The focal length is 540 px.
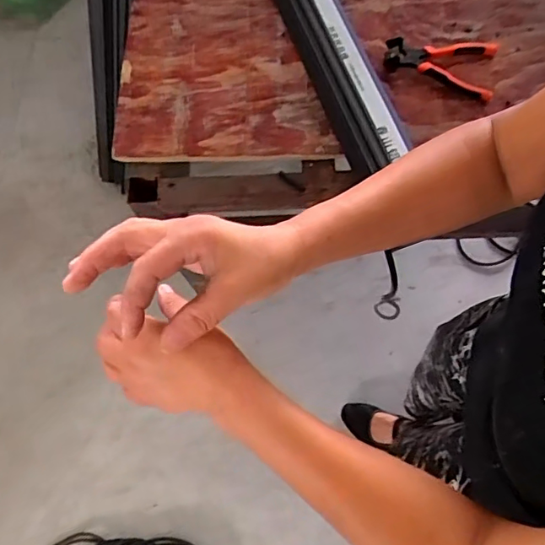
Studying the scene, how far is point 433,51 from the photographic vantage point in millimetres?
810

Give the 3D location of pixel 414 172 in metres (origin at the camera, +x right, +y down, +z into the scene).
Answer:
(0.113, -0.080, 0.428)

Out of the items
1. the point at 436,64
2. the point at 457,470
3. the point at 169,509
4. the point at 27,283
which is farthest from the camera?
the point at 27,283

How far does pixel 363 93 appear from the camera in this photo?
2.382ft

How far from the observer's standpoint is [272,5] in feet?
2.90

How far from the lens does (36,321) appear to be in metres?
1.51

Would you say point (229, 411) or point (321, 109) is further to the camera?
point (321, 109)

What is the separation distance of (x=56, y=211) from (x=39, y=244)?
134 mm

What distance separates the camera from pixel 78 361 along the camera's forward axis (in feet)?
4.79

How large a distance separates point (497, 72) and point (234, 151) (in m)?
0.41

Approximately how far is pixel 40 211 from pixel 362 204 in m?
1.47

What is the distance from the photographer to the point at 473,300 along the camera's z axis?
143.5 cm

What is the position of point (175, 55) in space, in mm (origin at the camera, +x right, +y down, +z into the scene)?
(-160, -356, 881)

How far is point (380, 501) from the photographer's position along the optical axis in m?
0.35

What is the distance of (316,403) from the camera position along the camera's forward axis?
137.7 centimetres

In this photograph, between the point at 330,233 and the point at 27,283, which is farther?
the point at 27,283

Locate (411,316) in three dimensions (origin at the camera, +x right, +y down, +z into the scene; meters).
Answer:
(0.365, 0.116, 1.412)

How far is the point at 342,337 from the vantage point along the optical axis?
4.553ft

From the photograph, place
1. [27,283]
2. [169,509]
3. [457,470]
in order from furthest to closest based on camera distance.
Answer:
[27,283] → [169,509] → [457,470]

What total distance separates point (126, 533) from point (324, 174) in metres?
1.05

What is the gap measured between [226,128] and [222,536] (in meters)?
0.99

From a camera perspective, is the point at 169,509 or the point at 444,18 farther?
the point at 169,509

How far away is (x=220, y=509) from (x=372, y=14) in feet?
3.74
